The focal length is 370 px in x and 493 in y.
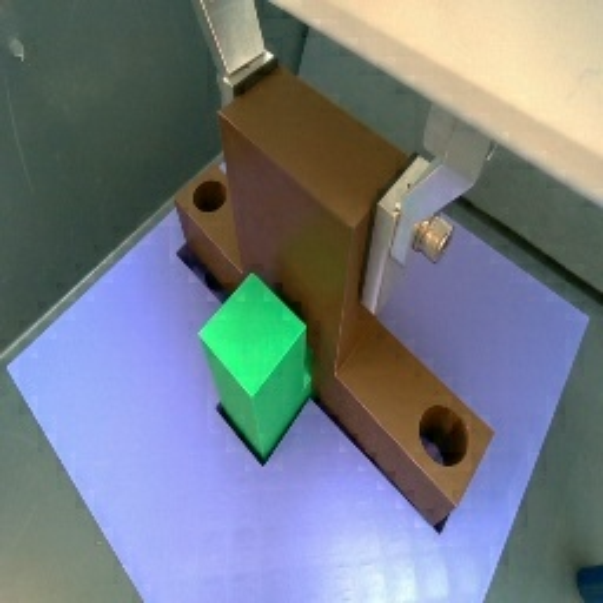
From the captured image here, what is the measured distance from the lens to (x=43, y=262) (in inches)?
10.23

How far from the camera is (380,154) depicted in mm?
116

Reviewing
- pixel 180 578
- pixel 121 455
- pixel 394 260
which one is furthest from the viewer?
pixel 121 455

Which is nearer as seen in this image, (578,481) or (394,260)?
(394,260)

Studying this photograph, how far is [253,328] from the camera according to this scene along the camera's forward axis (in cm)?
14.1

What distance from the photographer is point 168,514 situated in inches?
6.47

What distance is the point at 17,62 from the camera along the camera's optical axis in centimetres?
21.9

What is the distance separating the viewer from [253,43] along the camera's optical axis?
13.4cm

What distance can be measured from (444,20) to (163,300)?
183 millimetres

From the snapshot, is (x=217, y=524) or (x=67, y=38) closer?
(x=217, y=524)

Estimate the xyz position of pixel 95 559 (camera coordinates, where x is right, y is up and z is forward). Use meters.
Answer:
(-0.111, -0.108, 0.203)

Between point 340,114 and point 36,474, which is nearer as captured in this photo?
point 340,114

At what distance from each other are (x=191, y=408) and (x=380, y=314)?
0.358 ft

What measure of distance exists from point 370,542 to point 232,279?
11.9cm

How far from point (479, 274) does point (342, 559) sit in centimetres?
14.6

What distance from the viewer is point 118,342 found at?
0.20 m

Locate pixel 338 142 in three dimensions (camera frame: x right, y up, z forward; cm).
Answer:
(1.4, 3.8, 11.8)

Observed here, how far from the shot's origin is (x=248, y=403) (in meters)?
0.14

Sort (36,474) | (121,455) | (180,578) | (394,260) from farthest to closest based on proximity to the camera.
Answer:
1. (36,474)
2. (121,455)
3. (180,578)
4. (394,260)

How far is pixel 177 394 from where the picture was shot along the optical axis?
189 mm

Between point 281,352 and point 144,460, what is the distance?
88mm

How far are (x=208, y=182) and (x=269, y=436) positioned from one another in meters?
0.12

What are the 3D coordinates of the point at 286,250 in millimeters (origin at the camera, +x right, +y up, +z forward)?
(-3, 14, 138)
